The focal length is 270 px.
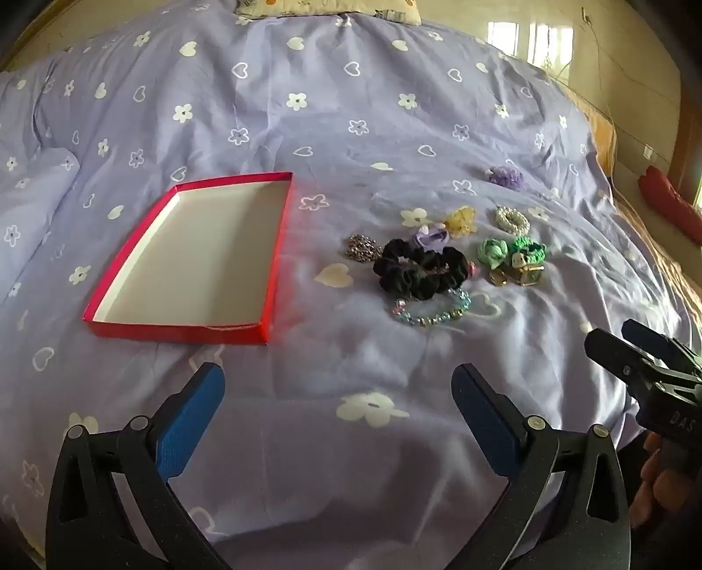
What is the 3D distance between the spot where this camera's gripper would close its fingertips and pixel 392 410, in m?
0.050

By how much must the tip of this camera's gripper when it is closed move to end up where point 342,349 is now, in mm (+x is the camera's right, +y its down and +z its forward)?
(3, 11, 68)

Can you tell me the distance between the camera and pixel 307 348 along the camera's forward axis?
20.2cm

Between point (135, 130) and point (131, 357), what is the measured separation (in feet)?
1.684

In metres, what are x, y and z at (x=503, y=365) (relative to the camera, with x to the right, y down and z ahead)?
(0.119, 0.056, 0.164)

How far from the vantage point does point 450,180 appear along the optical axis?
406 mm

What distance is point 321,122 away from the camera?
0.483m

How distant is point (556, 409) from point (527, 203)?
0.386 m

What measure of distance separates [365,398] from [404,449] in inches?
1.84

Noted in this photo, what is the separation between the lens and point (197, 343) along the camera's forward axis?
8.35 inches

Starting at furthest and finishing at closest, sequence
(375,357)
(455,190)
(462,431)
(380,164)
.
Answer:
(380,164) > (455,190) > (375,357) > (462,431)

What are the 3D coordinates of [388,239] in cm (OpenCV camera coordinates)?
(5.7, -5.6, 30.3)

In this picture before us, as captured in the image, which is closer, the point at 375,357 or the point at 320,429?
the point at 320,429

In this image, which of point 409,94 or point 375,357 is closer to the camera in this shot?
point 375,357

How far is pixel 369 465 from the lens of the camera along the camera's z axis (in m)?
0.114

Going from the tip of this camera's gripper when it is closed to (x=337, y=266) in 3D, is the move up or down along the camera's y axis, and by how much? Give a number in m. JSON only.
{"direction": "up", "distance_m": 0.057}

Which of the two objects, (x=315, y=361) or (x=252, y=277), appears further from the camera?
(x=252, y=277)

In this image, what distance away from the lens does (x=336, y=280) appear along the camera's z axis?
257 mm

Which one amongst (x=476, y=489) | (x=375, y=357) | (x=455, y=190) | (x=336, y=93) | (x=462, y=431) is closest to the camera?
(x=476, y=489)

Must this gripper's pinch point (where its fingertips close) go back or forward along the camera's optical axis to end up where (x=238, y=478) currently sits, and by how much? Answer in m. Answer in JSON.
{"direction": "back", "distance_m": 0.018}

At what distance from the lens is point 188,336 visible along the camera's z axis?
198 millimetres

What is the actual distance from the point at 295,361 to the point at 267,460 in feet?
0.278

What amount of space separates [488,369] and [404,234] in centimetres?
19.0

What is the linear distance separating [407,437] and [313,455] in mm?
50

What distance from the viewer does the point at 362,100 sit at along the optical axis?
48.4cm

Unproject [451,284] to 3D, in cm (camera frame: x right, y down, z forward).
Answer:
(10.2, -0.3, 23.0)

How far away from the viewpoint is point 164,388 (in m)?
0.179
